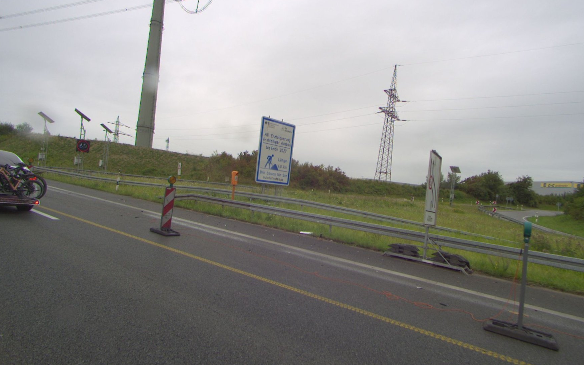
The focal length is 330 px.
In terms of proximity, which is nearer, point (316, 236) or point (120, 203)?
point (316, 236)

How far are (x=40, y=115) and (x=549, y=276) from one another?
4675 centimetres

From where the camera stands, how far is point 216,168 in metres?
61.7

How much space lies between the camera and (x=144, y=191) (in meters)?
21.6

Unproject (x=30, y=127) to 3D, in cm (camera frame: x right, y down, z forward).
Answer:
(-6191, -1250, 8050)

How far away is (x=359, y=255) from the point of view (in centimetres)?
896

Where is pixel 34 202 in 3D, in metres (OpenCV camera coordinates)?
(-6.04, 0.45, 7.91)

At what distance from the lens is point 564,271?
8.71m

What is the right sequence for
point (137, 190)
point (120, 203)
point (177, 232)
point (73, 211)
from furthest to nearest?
point (137, 190), point (120, 203), point (73, 211), point (177, 232)

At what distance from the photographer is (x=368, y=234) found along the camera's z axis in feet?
39.1

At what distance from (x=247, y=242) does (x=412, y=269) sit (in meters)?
4.27

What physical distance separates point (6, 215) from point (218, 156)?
186 feet

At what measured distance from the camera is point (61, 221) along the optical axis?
8.57 metres

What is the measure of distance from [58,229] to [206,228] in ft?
13.0

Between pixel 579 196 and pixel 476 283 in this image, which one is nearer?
pixel 476 283

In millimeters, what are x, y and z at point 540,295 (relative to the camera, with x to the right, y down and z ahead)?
(5302, 2310, 6841)

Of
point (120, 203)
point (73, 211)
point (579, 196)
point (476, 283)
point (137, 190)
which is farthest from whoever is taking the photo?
point (579, 196)

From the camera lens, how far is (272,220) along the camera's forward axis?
564 inches

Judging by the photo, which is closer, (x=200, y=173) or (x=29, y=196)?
(x=29, y=196)

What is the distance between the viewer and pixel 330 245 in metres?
10.2

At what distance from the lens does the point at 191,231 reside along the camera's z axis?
937cm

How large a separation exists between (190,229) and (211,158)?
5587 cm

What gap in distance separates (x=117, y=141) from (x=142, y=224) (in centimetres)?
6448
